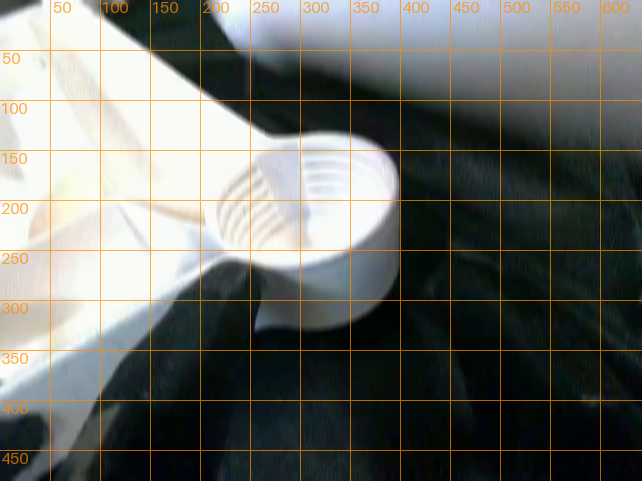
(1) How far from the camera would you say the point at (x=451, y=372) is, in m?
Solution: The z-distance from the camera to the point at (x=451, y=372) is 0.14 m.
